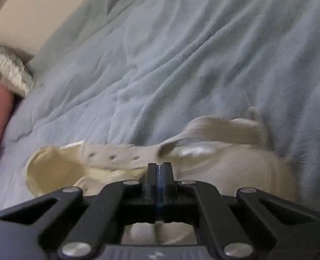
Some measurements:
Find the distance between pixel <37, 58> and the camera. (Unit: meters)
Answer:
That's 0.900 m.
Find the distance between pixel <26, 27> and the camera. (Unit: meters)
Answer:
That's 0.844 m.
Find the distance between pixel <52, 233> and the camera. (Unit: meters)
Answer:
That's 0.068 m.
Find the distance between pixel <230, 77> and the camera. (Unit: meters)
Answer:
That's 0.278 m.
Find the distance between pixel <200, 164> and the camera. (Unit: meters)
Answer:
That's 0.146 m.
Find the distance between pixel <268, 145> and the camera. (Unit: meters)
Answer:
That's 0.204 m.
